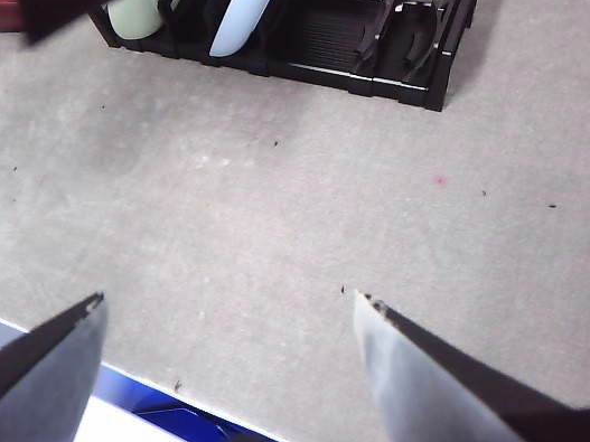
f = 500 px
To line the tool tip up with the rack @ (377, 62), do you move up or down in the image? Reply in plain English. To aim directly at the rack @ (377, 62), the end effector must shift, in its own camera frame, up.
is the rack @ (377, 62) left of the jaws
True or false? False
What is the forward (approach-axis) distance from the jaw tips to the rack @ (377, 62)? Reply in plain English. Moving straight along its axis, the tool tip reaches the level of the rack @ (377, 62) after 16.0 inches.
